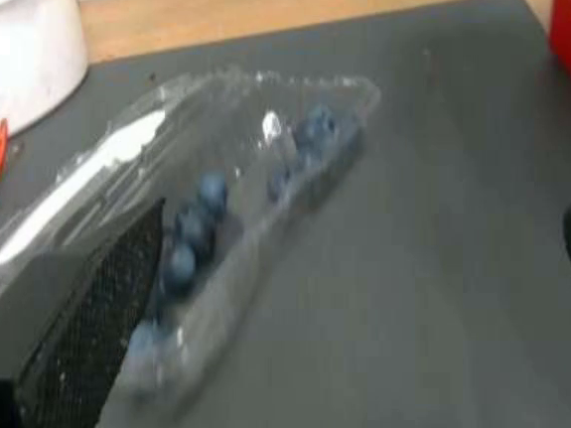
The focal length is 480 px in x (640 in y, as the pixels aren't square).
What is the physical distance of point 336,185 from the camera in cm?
30.1

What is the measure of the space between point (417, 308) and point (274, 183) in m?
0.124

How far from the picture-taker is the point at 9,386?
7.1cm

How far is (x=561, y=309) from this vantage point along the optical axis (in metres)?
0.203

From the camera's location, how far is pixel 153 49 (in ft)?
1.718

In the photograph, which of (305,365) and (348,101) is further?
(348,101)

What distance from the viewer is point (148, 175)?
1.118 feet

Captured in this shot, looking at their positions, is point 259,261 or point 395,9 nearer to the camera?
point 259,261

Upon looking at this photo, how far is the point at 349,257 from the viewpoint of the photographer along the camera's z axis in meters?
0.256

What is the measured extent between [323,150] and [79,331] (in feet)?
0.768

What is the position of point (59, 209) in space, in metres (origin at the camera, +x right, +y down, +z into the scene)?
(-0.150, -0.003, 0.331)

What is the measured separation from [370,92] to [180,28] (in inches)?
11.10

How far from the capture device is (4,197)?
0.377 meters

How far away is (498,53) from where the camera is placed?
1.211 ft

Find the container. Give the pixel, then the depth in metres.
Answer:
(241, 171), 0.331 metres

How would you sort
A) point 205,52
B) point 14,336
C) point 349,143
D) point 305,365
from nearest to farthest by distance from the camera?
point 14,336 < point 305,365 < point 349,143 < point 205,52

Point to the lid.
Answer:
[92, 160]

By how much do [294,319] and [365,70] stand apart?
0.695ft

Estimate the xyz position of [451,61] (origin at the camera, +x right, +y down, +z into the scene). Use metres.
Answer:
(0.134, -0.092, 0.375)
